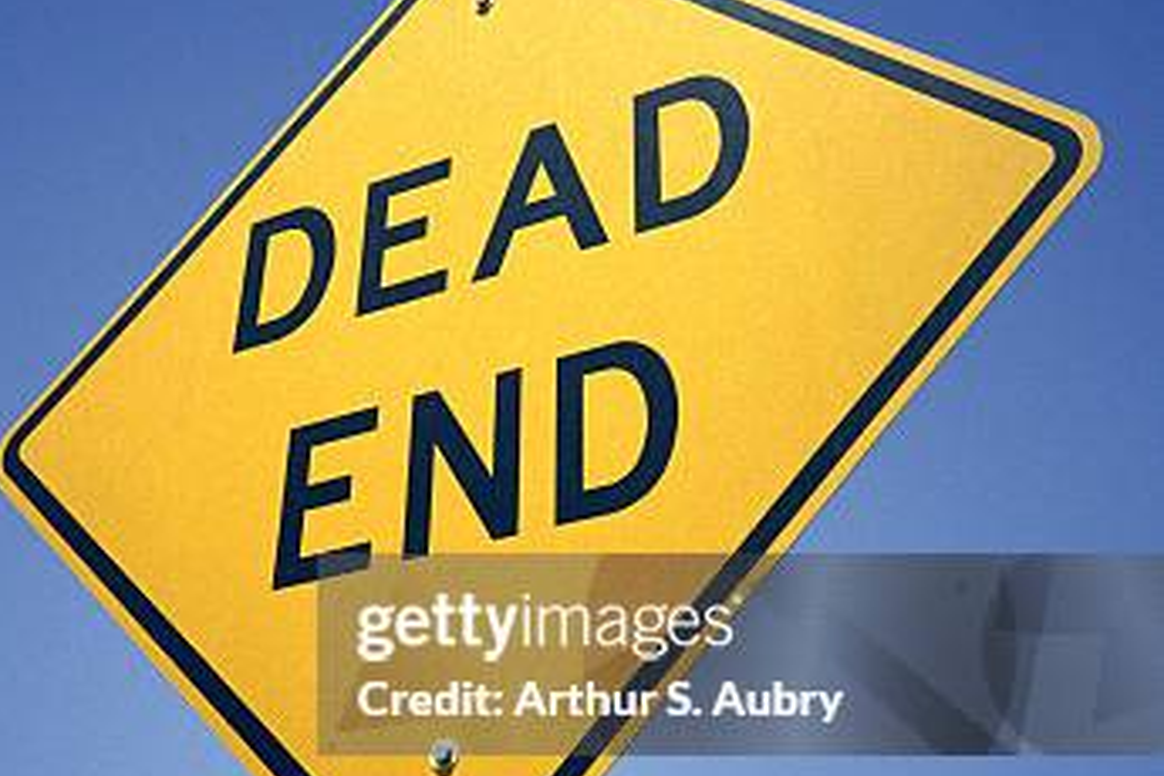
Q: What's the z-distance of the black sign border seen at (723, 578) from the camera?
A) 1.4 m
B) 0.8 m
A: A
